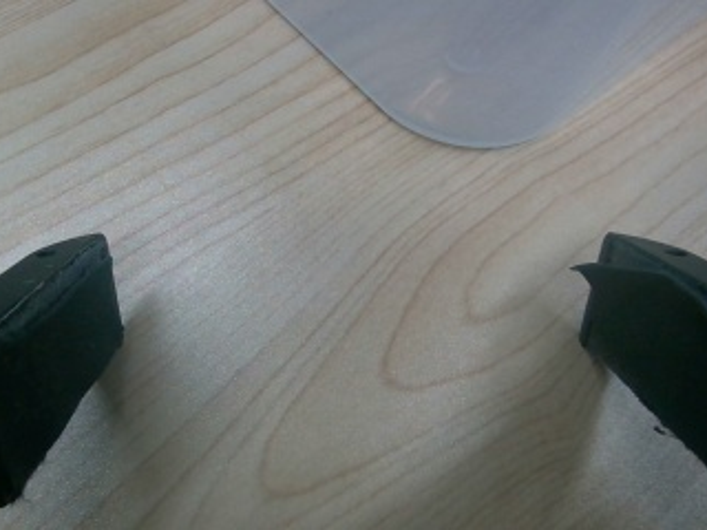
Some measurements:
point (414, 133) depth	118 mm
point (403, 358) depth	97 mm
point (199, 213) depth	105 mm
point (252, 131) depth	114 mm
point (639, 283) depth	76 mm
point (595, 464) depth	93 mm
